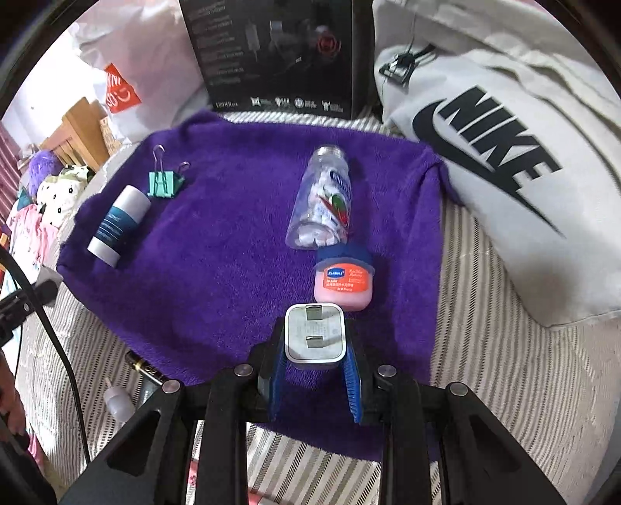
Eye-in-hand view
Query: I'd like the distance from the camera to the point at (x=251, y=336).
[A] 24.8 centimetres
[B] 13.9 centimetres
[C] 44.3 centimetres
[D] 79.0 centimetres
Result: B
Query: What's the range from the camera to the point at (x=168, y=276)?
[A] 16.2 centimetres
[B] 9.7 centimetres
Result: A
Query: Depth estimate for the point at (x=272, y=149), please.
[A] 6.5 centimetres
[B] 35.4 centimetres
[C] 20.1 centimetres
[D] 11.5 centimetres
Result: C
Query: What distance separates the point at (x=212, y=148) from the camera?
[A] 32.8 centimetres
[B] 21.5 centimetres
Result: B
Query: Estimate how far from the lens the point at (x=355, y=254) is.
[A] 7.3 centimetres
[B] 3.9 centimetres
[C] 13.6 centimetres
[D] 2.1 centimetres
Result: C
